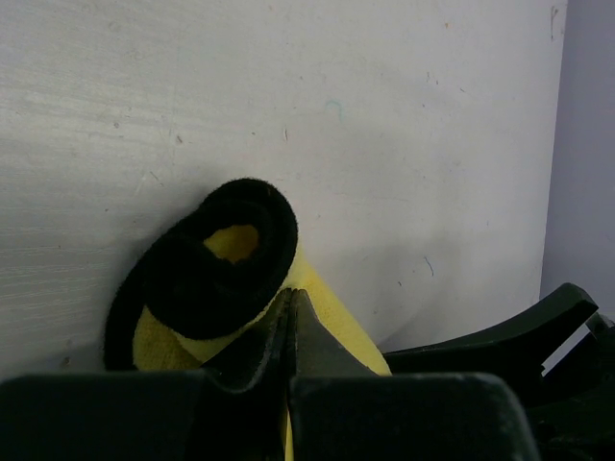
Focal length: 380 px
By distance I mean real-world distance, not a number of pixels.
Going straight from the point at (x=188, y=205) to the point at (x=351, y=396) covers 110 mm.
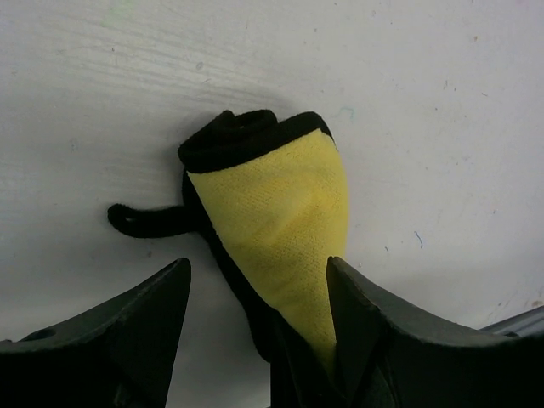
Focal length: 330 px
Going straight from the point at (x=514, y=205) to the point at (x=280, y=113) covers 355 mm.
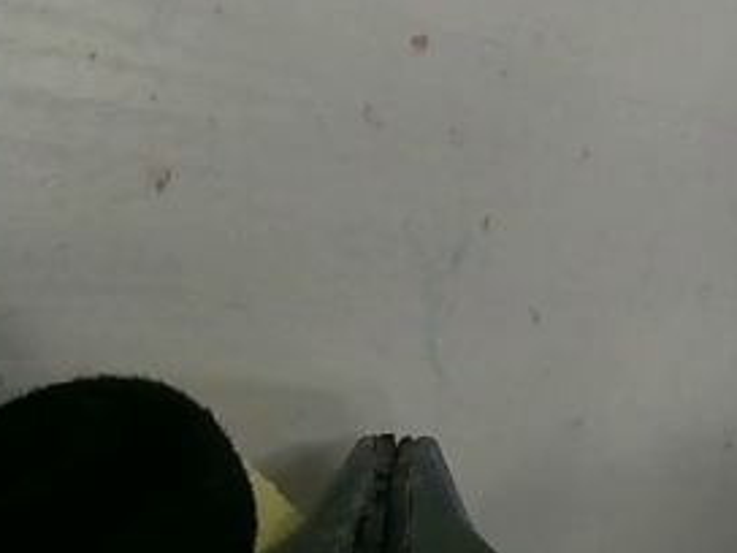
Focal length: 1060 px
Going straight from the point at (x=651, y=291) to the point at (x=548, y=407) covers 38 mm.
